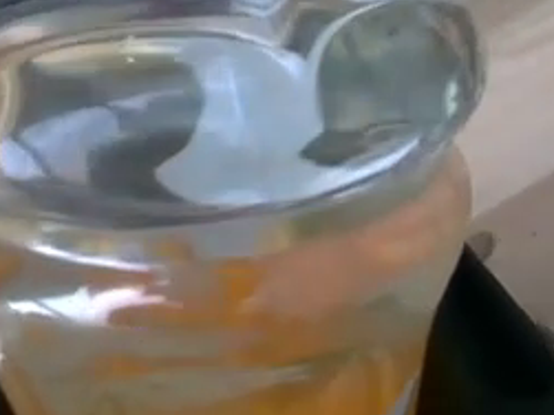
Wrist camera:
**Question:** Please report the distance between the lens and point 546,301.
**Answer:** 0.418 m.

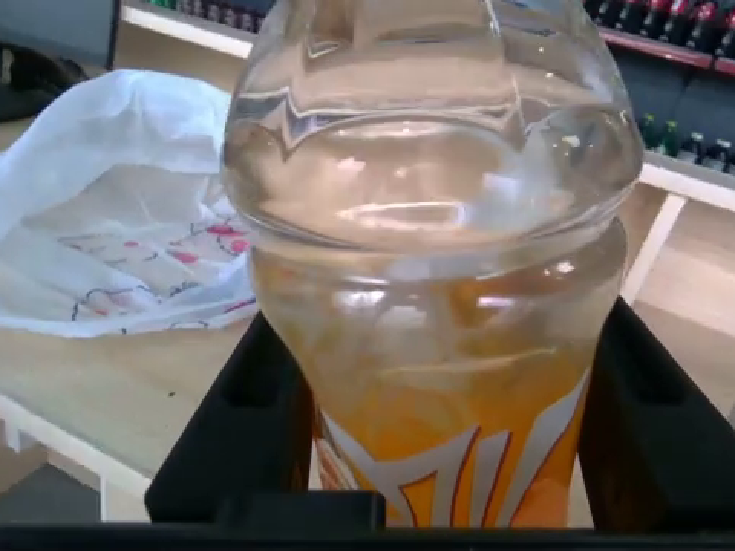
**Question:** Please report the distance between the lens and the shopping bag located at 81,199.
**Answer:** 0.508 m.

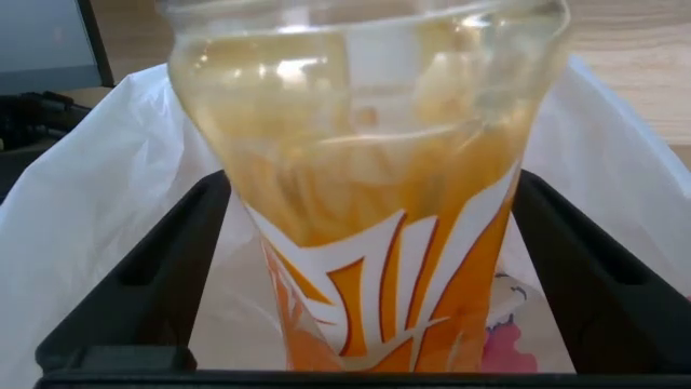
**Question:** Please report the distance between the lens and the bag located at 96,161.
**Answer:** 0.112 m.

